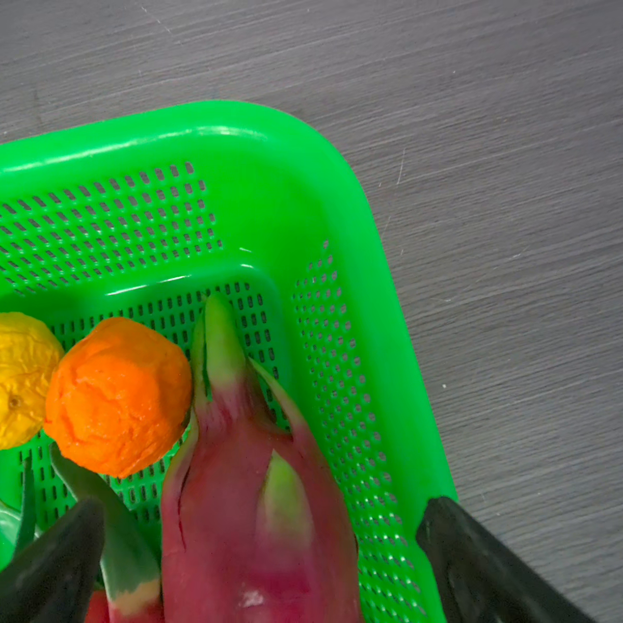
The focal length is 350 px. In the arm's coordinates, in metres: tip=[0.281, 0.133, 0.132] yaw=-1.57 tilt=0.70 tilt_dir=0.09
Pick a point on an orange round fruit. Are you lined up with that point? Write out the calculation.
Orange round fruit: at (121, 381)
Going straight down, the gripper lands at: (292, 450)
Offset right in the picture ~ -0.074 m
Offset up in the picture ~ 0.035 m
Picture right, in the arm's axes = (cos(yaw), sin(yaw)) = (cos(-1.57), sin(-1.57)) = (0.001, -1.000)
Picture up, in the arm's axes = (-sin(yaw), cos(yaw)) = (1.000, 0.001)
Move = offset right * picture right + offset up * picture up = -0.074 * (0.001, -1.000) + 0.035 * (1.000, 0.001) = (0.035, 0.074) m
Goal = tip + move = (0.281, 0.133) + (0.035, 0.074) = (0.316, 0.207) m
Length of the move = sqrt(0.035**2 + 0.074**2) = 0.082 m
Lined up (within 0.02 m)? 0.082 >= 0.02, so no
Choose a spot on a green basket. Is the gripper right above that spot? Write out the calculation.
Green basket: at (118, 217)
Going straight down, the gripper lands at: (292, 450)
Offset right in the picture ~ -0.088 m
Offset up in the picture ~ 0.114 m
Picture right, in the arm's axes = (cos(yaw), sin(yaw)) = (cos(-1.57), sin(-1.57)) = (0.001, -1.000)
Picture up, in the arm's axes = (-sin(yaw), cos(yaw)) = (1.000, 0.001)
Move = offset right * picture right + offset up * picture up = -0.088 * (0.001, -1.000) + 0.114 * (1.000, 0.001) = (0.114, 0.088) m
Goal = tip + move = (0.281, 0.133) + (0.114, 0.088) = (0.395, 0.221) m
Length of the move = sqrt(0.114**2 + 0.088**2) = 0.144 m
Lined up (within 0.02 m)? 0.144 >= 0.02, so no
